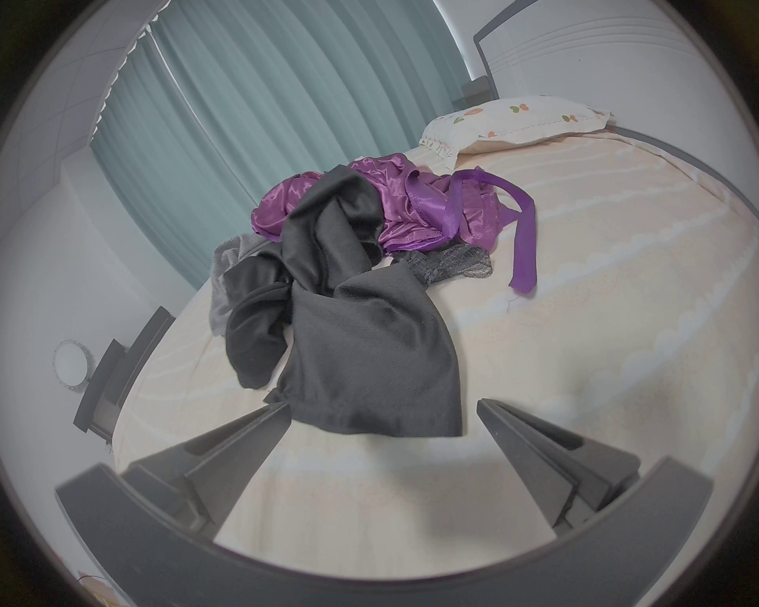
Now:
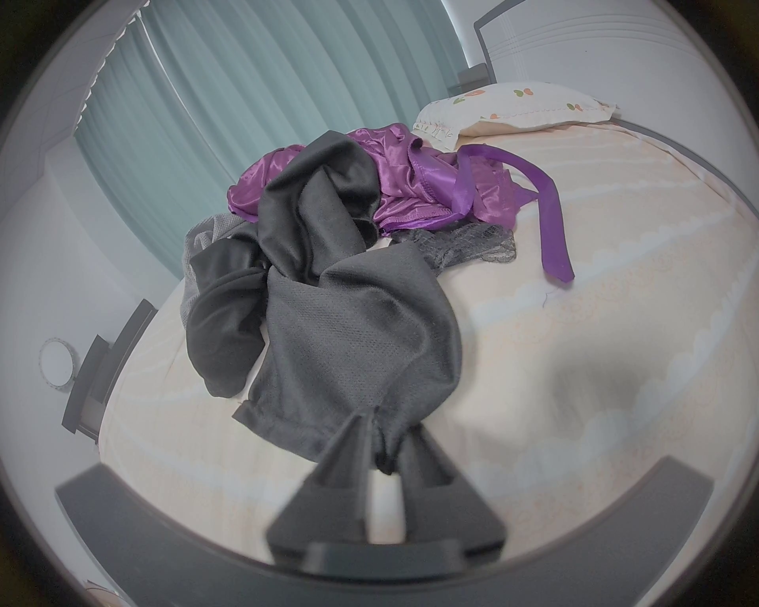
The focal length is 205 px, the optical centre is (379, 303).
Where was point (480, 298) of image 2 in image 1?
[459, 307]
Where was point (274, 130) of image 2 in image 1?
[286, 146]
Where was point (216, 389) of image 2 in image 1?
[247, 381]
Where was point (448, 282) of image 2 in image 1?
[436, 293]
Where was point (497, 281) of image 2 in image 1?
[474, 293]
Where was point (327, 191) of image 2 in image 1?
[339, 219]
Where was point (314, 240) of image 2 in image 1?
[329, 260]
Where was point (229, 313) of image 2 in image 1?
[260, 319]
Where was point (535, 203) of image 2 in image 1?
[515, 223]
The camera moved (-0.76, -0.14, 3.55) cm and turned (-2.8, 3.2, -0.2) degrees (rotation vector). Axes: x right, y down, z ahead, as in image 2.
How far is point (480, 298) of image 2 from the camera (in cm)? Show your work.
Same point in image 1: (459, 307)
Lens distortion: small
Without the rotation = (459, 307) rotated by (2.8, -3.2, 0.2) degrees = (446, 297)
Shift in x = 446 − 480 = -34 px
Pixels from centre = 446 − 379 = 67 px
Depth = (focal length × move right − pixels from centre × move ahead) / shift = (205 × (-0.76) − 67 × 3.55) / (-34) = (-155.8 − 237.85) / (-34) = -393.65 / (-34) = 11.6 cm
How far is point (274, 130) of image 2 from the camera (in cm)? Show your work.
Same point in image 1: (286, 146)
Lens distortion: too large to triangulate
Depth by eye ≈ 95.1 cm
